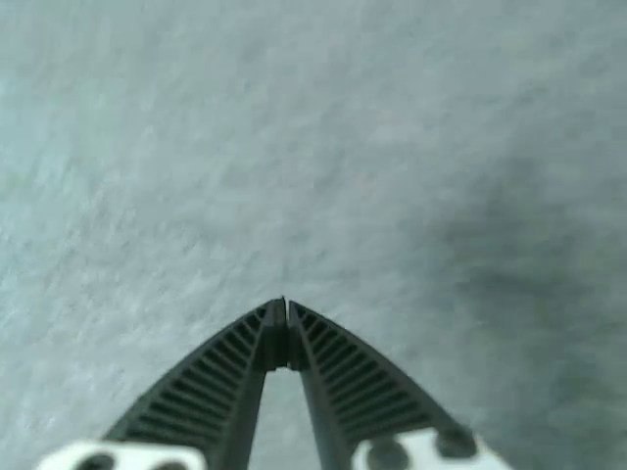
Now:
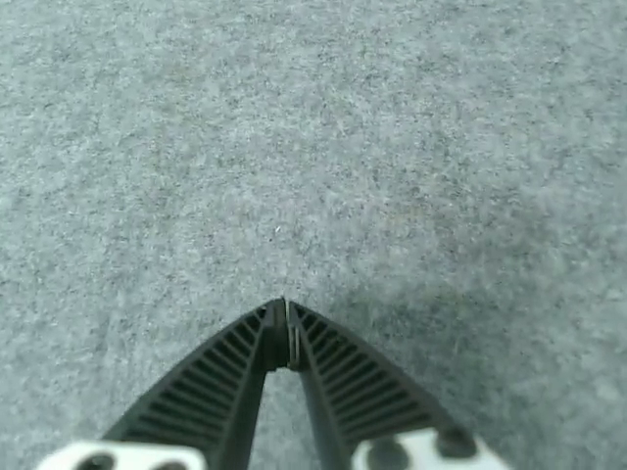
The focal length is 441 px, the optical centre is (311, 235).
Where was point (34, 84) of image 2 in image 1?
[229, 69]
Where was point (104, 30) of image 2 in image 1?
[277, 24]
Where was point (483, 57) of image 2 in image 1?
[575, 87]
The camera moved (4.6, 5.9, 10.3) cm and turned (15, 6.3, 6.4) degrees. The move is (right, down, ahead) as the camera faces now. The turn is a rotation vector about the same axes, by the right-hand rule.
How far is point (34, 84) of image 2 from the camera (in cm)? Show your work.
Match in image 1: (229, 69)
Lens distortion: small
Corrected for the turn = (229, 69) rotated by (-15, -6.3, -6.4) degrees = (172, 201)
Disparity in x = 172 − 34 = 138 px
Pixels from centre = 172 − 311 = -139 px
Depth = (focal length × move right − pixels from centre × move ahead) ÷ disparity = (441 × 4.6 − (-139) × 10.3) ÷ 138 = (2028.6 − (-1431.7)) ÷ 138 = 3460.3 ÷ 138 = 25.1 cm
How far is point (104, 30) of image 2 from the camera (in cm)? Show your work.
Match in image 1: (277, 24)
Lens distortion: small
Corrected for the turn = (277, 24) rotated by (-15, -6.3, -6.4) degrees = (217, 158)
Disparity in y = 158 − 30 = 128 px
Pixels from centre = 158 − 235 = -77 px
Depth = (focal length × move down − pixels from centre × move ahead) ÷ disparity = (441 × 5.9 − (-77) × 10.3) ÷ 128 = (2601.9 − (-793.1)) ÷ 128 = 3395 ÷ 128 = 26.5 cm
